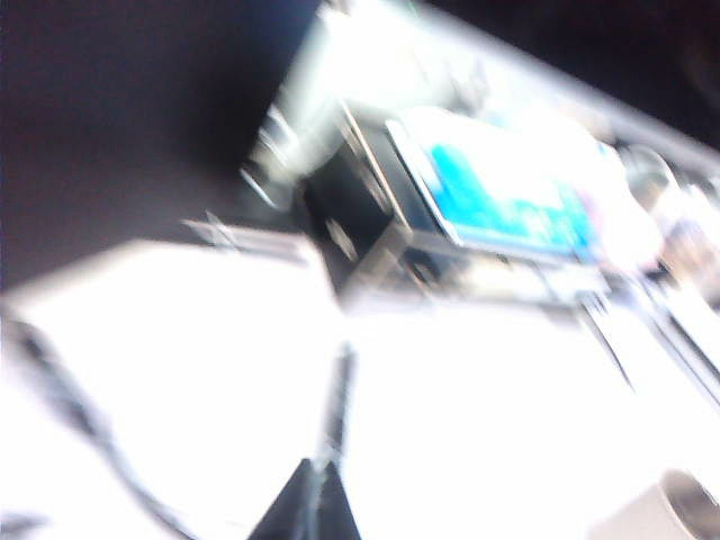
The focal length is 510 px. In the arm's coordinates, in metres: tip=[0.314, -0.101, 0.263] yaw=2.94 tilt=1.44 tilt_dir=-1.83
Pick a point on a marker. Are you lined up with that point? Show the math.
Marker: pixel (336, 404)
Spot straight below the gripper: below the picture
Error right in the picture ≈ 0.096 m
Error up in the picture ≈ 0.208 m
Picture right, in the arm's axes = (cos(yaw), sin(yaw)) = (cos(2.94), sin(2.94)) = (-0.980, 0.200)
Picture up, in the arm's axes = (-sin(yaw), cos(yaw)) = (-0.200, -0.980)
Move = error right * picture right + error up * picture up = 0.096 * (-0.980, 0.200) + 0.208 * (-0.200, -0.980) = (-0.136, -0.185) m
New position = tip + move = (0.314, -0.101) + (-0.136, -0.185) = (0.178, -0.286) m
Length of the move = sqrt((-0.136)^2 + (-0.185)^2) = 0.230 m
Lined up (within 0.02 m)? 0.230 >= 0.02, so no
